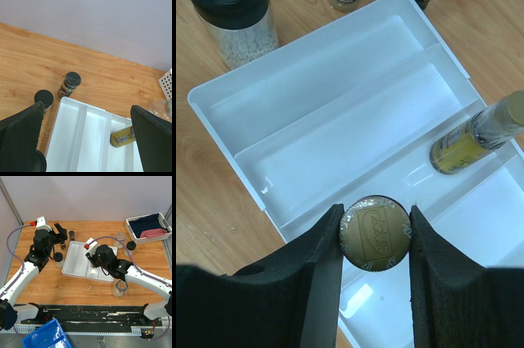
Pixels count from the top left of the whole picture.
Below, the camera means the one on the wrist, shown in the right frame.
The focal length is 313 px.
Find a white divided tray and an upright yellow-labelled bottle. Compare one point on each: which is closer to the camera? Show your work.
White divided tray: at (325, 138), depth ≈ 34.8 cm
Upright yellow-labelled bottle: at (377, 233), depth ≈ 11.9 cm
Depths: 11.9 < 34.8
Closer to the camera: upright yellow-labelled bottle
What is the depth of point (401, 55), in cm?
39.2
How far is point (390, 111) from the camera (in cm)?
37.2
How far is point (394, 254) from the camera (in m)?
0.118
